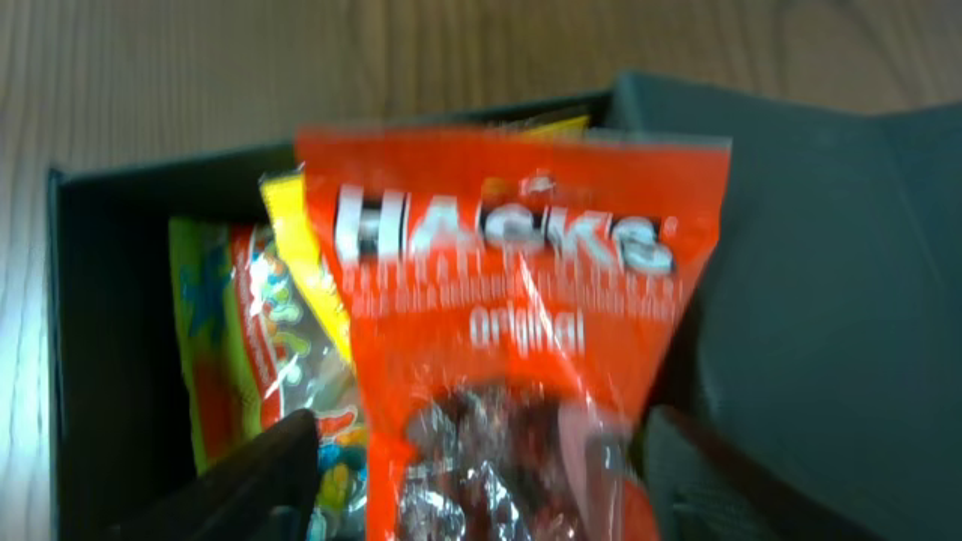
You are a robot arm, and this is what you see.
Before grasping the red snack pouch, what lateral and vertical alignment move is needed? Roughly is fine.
Go 0 in right and 1 in up.
